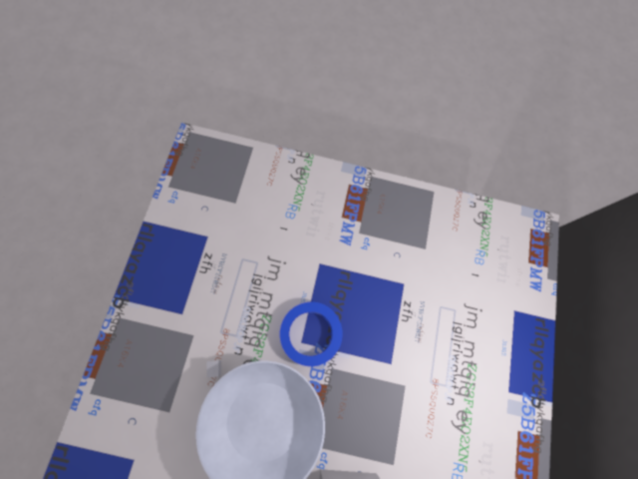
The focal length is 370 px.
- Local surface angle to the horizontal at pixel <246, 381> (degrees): 37°
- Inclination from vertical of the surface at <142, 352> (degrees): 90°
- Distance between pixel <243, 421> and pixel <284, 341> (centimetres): 15 centimetres
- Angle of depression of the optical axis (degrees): 73°
